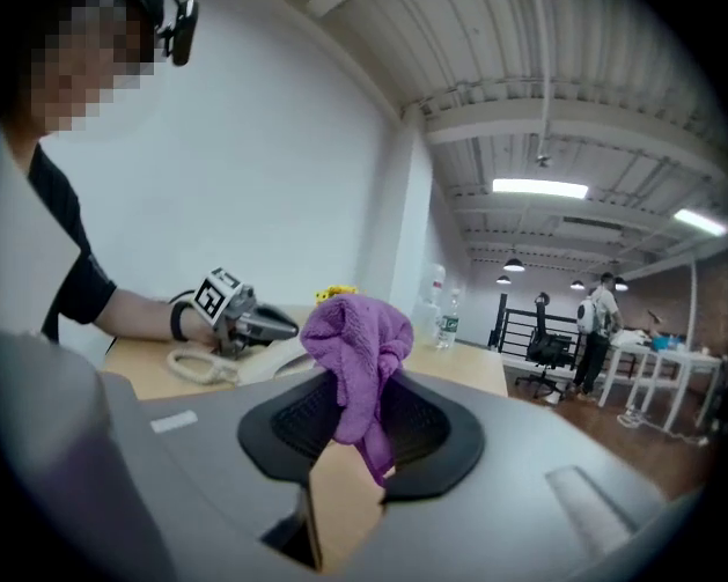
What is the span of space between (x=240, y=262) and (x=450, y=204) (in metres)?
3.87

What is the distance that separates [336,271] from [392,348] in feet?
3.89

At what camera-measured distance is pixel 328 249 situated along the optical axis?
1.16 metres

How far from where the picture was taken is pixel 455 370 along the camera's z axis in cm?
42.6

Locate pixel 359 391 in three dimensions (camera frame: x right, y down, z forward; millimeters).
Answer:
(-3, 53, 85)

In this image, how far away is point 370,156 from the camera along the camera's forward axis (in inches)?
51.39

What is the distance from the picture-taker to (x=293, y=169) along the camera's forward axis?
2.830ft

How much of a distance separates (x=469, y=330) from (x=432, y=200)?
4.08m

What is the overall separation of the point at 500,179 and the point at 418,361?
2377 millimetres

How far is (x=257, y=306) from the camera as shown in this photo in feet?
1.04

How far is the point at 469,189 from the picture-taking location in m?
2.75

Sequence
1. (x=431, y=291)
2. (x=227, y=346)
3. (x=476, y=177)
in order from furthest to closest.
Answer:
(x=476, y=177) → (x=431, y=291) → (x=227, y=346)

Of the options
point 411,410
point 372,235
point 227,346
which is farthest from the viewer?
point 372,235

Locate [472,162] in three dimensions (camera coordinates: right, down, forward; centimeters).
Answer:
(169.8, -199.4, 206.4)

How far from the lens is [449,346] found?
0.62 m

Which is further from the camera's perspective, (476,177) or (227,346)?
(476,177)

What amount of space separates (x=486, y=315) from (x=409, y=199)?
15.487 feet

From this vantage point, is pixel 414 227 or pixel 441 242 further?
pixel 441 242

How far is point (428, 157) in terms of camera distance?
1.61m

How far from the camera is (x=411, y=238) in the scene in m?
1.49

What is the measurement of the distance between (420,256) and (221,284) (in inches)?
66.58

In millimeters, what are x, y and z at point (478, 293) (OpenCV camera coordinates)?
(3464, 91, 4725)

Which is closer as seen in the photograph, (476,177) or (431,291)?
(431,291)
